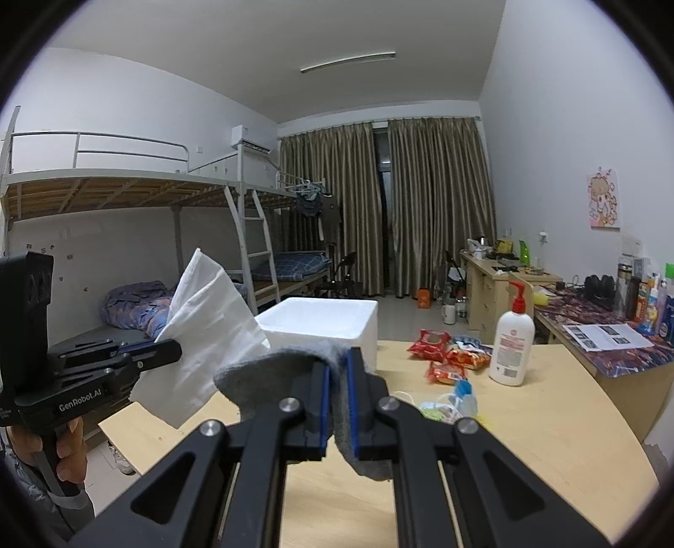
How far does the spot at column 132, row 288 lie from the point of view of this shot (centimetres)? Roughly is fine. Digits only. 166
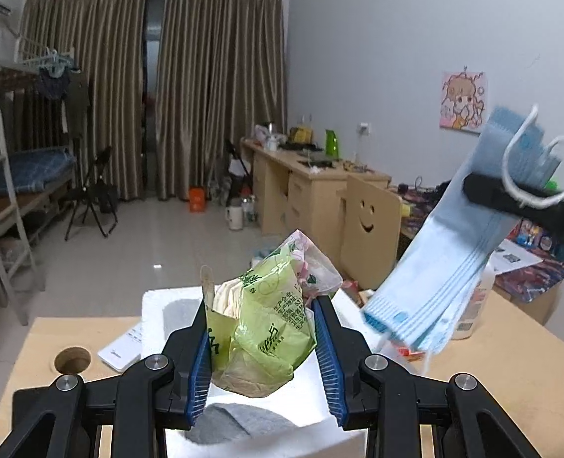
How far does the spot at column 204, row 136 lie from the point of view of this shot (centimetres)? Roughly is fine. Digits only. 326
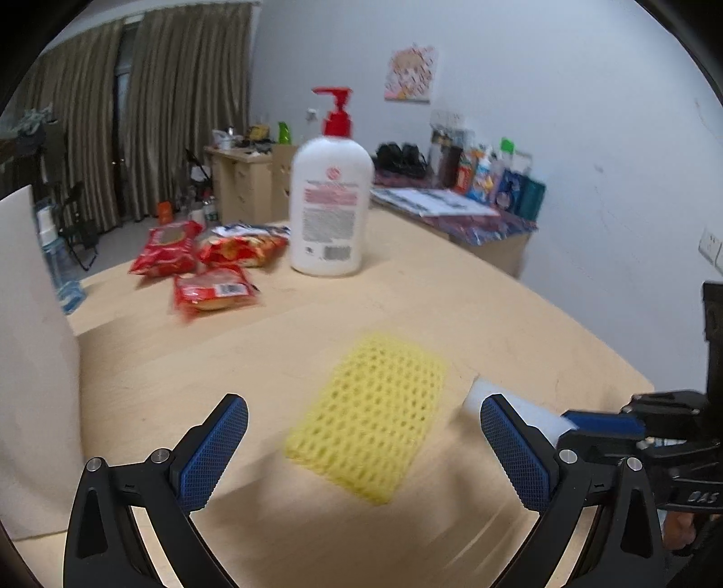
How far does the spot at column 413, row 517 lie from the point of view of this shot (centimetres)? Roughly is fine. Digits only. 12
